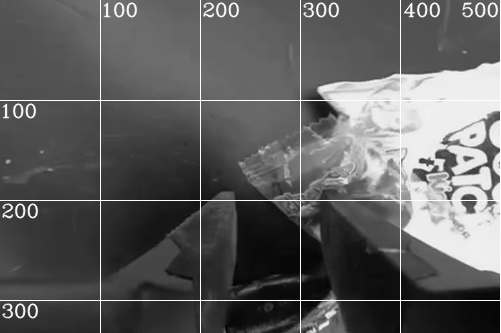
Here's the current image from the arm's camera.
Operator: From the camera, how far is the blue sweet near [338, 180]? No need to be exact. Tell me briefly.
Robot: Estimated at 99 millimetres.
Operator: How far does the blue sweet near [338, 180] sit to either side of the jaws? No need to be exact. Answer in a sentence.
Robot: It comes to 16 millimetres right.
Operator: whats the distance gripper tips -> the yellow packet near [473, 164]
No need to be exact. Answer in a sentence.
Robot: The yellow packet near [473, 164] is 60 millimetres away.
